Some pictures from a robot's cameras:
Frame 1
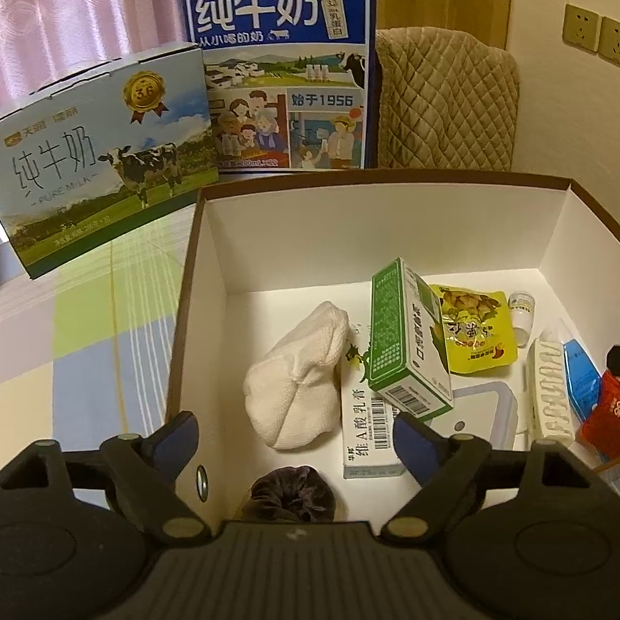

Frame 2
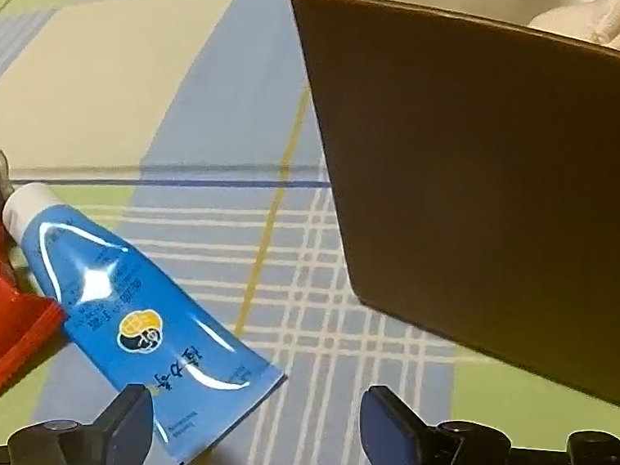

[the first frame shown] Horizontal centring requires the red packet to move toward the left.
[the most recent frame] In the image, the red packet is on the left.
